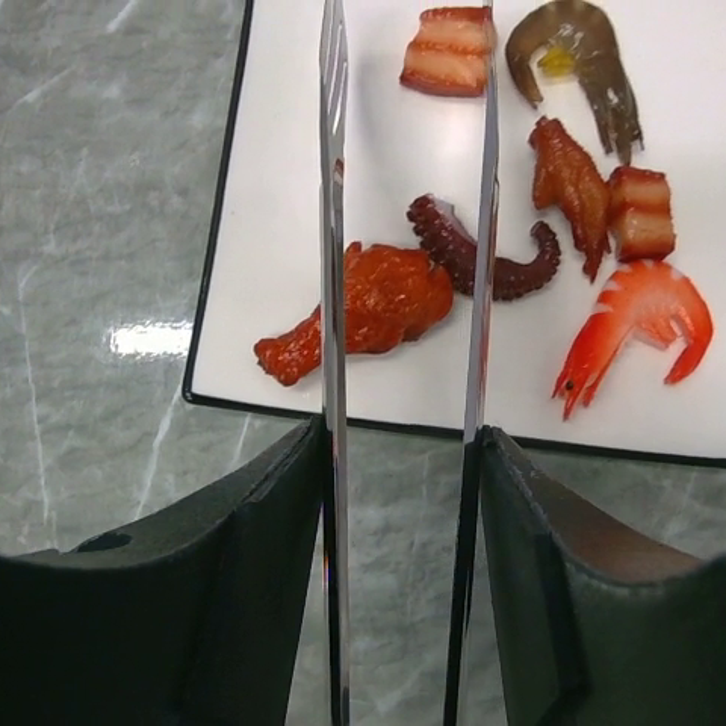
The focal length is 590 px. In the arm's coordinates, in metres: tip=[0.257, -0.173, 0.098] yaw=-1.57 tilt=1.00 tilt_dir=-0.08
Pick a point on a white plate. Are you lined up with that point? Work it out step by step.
White plate: pixel (698, 56)
Spot straight below the gripper: (388, 436)
Error right in the image ≈ 0.124 m
Error up in the image ≈ 0.156 m
Image right, in the arm's axes = (cos(yaw), sin(yaw)) = (cos(-1.57), sin(-1.57)) = (0.001, -1.000)
Image up, in the arm's axes = (-sin(yaw), cos(yaw)) = (1.000, 0.001)
Move = error right * image right + error up * image up = 0.124 * (0.001, -1.000) + 0.156 * (1.000, 0.001) = (0.156, -0.124) m
New position = tip + move = (0.257, -0.173) + (0.156, -0.124) = (0.413, -0.297) m
Distance to move = sqrt(0.156^2 + (-0.124)^2) = 0.199 m
Lined up (within 0.02 m)? 0.199 >= 0.02, so no
